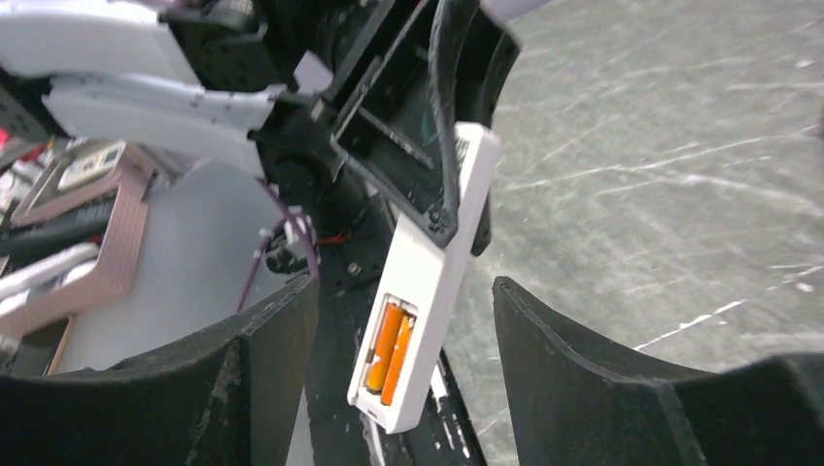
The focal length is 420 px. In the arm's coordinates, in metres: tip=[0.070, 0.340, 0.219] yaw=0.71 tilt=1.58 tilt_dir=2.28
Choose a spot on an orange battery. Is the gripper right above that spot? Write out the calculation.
Orange battery: at (401, 345)
Going straight down, the gripper lands at: (505, 437)
Error right in the image ~ -0.022 m
Error up in the image ~ 0.005 m
Image right, in the arm's axes = (cos(yaw), sin(yaw)) = (cos(0.71), sin(0.71)) = (0.758, 0.652)
Image up, in the arm's axes = (-sin(yaw), cos(yaw)) = (-0.652, 0.758)
Move = error right * image right + error up * image up = -0.022 * (0.758, 0.652) + 0.005 * (-0.652, 0.758) = (-0.020, -0.011) m
Goal = tip + move = (0.070, 0.340) + (-0.020, -0.011) = (0.050, 0.329) m
Distance to move = sqrt((-0.020)**2 + (-0.011)**2) = 0.023 m
Lined up (within 0.02 m)? 0.023 >= 0.02, so no
